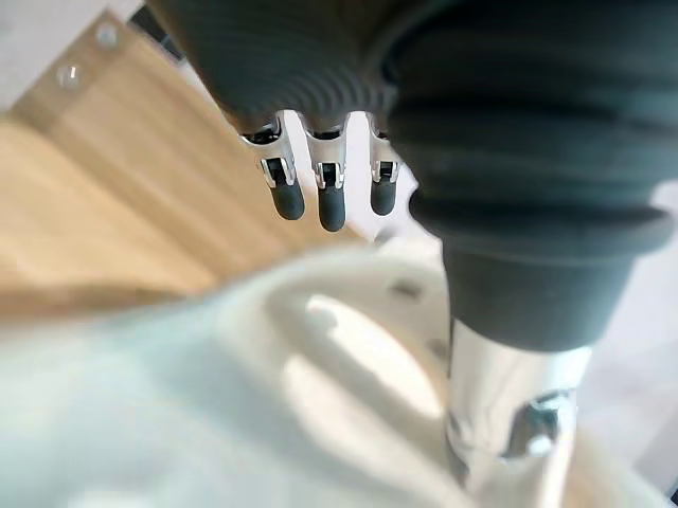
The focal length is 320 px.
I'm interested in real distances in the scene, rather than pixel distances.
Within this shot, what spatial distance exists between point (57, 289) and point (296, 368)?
73mm

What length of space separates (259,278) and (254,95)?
7.8 centimetres

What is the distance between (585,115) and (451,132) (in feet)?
0.057

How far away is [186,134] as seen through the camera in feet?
0.421

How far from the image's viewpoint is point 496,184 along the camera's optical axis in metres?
0.053

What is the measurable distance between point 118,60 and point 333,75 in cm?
11.4

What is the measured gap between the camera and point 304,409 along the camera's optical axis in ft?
0.329

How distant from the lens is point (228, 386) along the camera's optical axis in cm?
6.7

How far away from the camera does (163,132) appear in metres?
0.127

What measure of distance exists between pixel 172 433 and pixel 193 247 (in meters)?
0.089

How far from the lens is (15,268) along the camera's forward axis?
8.3 centimetres

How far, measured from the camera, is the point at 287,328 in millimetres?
129

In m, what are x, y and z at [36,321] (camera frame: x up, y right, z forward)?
(-0.010, -0.055, 0.056)

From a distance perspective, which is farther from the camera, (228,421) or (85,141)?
(85,141)

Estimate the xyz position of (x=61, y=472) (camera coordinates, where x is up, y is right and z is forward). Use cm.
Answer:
(-6.0, -8.2, 9.0)

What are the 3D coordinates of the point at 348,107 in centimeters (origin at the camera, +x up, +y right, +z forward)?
(3.4, 0.0, 6.9)

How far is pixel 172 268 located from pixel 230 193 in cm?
3.8

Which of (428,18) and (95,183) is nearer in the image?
(428,18)

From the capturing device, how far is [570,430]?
0.099 meters

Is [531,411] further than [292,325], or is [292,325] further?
[292,325]

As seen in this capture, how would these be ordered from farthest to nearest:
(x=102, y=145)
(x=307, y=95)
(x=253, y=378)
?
(x=102, y=145) > (x=253, y=378) > (x=307, y=95)

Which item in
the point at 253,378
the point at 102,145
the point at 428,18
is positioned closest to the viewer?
the point at 428,18

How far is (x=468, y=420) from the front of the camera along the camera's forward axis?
9.8 cm
